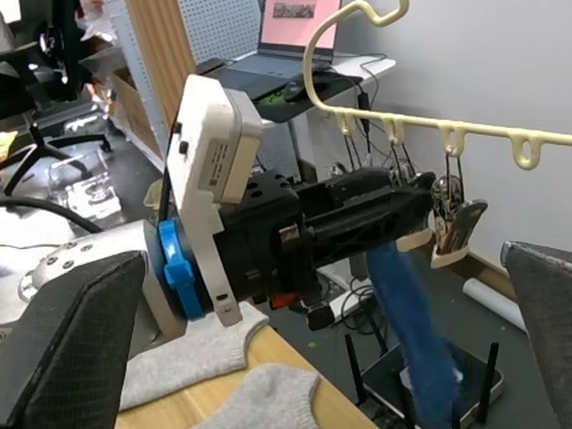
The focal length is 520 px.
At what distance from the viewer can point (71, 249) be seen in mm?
211

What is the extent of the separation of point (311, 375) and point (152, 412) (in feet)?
0.466

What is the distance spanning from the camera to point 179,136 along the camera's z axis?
0.208m

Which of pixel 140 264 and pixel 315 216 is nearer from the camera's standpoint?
pixel 140 264

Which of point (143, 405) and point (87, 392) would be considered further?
point (143, 405)

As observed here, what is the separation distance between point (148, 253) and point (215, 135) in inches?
2.17

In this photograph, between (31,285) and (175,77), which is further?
(175,77)

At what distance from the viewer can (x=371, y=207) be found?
0.758 feet

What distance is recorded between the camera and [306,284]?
0.740ft

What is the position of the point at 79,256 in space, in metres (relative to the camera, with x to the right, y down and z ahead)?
(-0.083, 0.017, 0.206)

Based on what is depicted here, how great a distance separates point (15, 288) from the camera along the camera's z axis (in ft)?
0.749

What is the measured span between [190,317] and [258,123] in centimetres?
8.7

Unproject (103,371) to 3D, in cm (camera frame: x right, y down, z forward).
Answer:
(-2.9, 2.5, 8.2)

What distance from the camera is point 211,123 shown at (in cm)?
18.7

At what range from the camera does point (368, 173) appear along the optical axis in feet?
0.821

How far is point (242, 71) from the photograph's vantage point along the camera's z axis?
1395 mm

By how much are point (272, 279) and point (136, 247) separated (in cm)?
5.8

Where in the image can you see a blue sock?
[415, 324]
